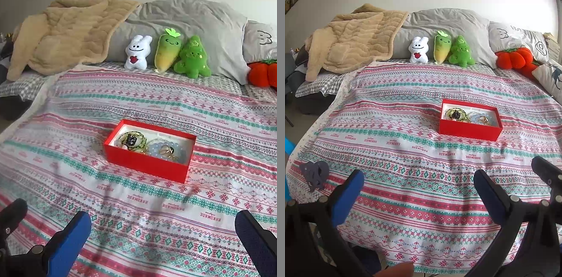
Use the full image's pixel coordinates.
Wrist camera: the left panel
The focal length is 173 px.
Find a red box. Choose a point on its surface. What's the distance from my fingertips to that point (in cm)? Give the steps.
Where the fingertips would meet: at (164, 210), depth ≈ 12.9 cm
Red box: at (150, 152), depth ≈ 34.2 cm
Ahead = object depth − fingertip depth = 34.2 − 12.9 = 21.3 cm
Right of the fingertips ≈ -2.7 cm
Down from the fingertips ≈ -5.6 cm
Straight-line distance = √(ahead² + right² + down²) = √(21.3² + (-2.7)² + (-5.6)²) = 22.2 cm
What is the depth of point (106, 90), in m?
0.559
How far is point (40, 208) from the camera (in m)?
0.266
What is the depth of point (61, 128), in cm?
42.3
